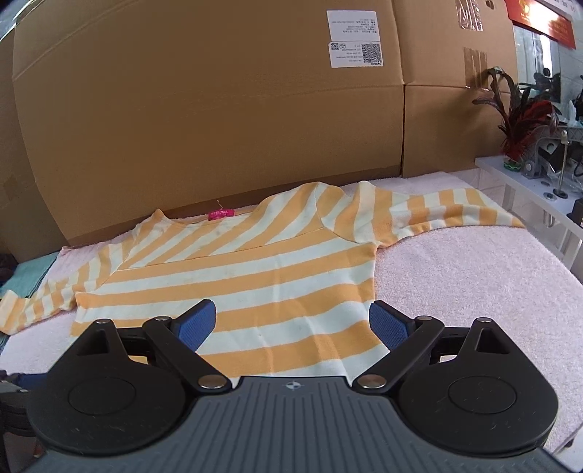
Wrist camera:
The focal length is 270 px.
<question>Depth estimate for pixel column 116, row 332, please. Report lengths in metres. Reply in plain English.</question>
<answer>Pixel column 116, row 332 has a depth from the camera of 0.073 metres.</answer>
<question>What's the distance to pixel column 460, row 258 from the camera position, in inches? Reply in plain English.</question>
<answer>Looking through the camera, pixel column 460, row 258 is about 9.3 inches away.</answer>
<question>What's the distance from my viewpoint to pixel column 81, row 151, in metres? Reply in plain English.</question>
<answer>Relative to the camera, pixel column 81, row 151 sits at a depth of 0.318 metres.</answer>
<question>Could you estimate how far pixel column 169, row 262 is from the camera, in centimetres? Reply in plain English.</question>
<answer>From the viewpoint of this photo, pixel column 169, row 262 is 31.5 centimetres away.</answer>
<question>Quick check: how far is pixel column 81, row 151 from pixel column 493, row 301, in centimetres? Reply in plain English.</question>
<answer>The real-world distance between pixel column 81, row 151 and pixel column 493, row 301 is approximately 54.8 centimetres.</answer>
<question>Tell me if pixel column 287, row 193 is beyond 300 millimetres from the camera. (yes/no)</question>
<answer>Yes.</answer>
